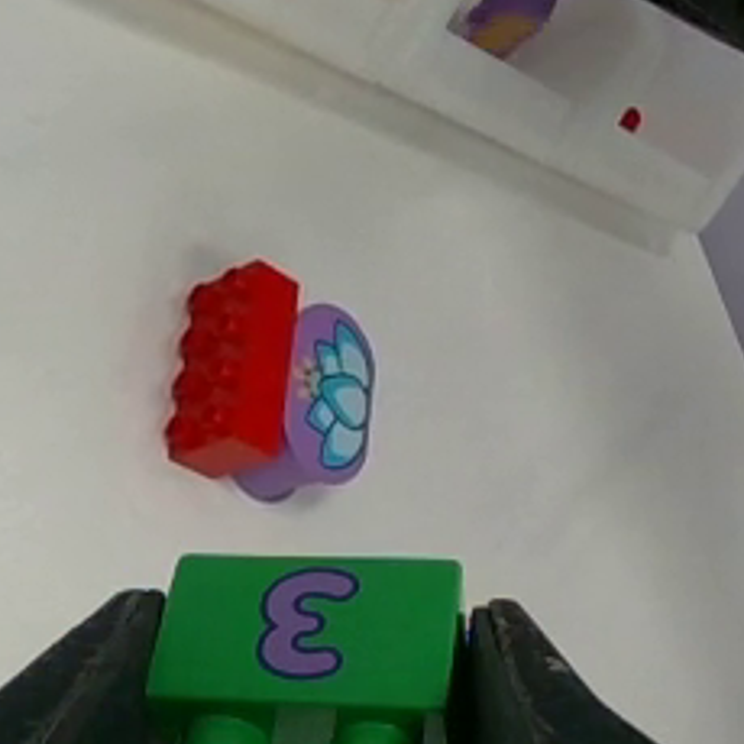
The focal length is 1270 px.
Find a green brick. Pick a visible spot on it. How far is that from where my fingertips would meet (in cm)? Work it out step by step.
Where the fingertips would meet: pixel (302, 627), depth ≈ 14.9 cm
Green brick: pixel (302, 674), depth ≈ 12.5 cm
Ahead = object depth - fingertip depth = 12.5 - 14.9 = -2.4 cm
Right of the fingertips ≈ 0.1 cm
Down from the fingertips ≈ 0.2 cm
Total distance = √(ahead² + right² + down²) = √((-2.4)² + 0.1² + 0.2²) = 2.4 cm
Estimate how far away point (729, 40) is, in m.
0.45
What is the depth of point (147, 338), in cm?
40.2
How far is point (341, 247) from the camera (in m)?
0.48
